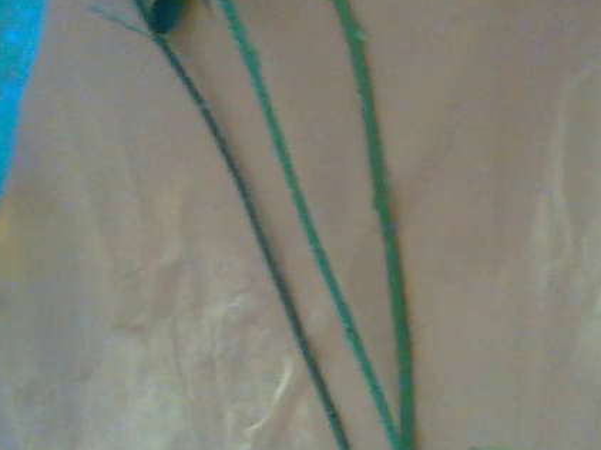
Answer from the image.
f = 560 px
Which is farther away in this picture, the surface at <160, 12> or the surface at <549, 379>? Answer: Farther: the surface at <160, 12>
need distance the surface at <7, 369> to the surface at <361, 39>
In cm, please. Answer: approx 37.2 cm
What is the Euclidean distance between the surface at <476, 214> and the surface at <184, 47>? In cm, please. Answer: Around 17.9 cm.
Please identify which of the surface at <7, 369> and the surface at <462, 182> is nearest the camera. Answer: The surface at <462, 182>, by the look of it.
